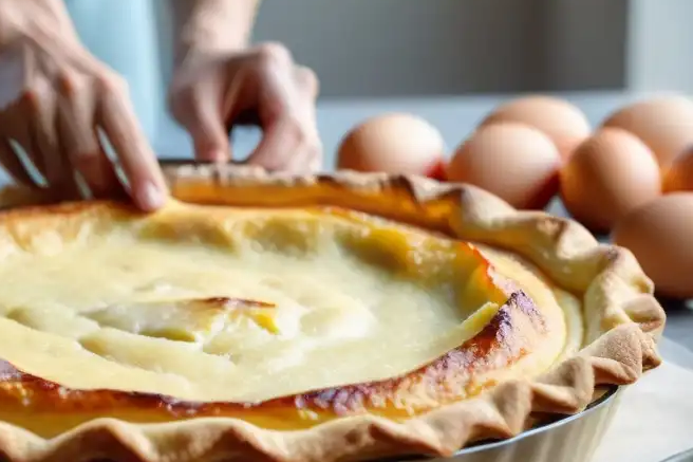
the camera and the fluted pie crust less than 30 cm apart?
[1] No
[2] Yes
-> 1
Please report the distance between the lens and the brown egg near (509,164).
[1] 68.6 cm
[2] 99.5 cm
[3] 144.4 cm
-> 2
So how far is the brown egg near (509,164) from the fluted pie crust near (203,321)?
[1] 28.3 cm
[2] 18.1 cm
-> 1
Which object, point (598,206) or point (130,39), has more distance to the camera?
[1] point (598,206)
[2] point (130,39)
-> 2
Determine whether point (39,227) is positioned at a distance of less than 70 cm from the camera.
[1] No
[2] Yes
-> 1
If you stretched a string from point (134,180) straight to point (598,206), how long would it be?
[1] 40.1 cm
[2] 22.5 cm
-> 2
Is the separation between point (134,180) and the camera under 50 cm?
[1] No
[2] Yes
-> 1
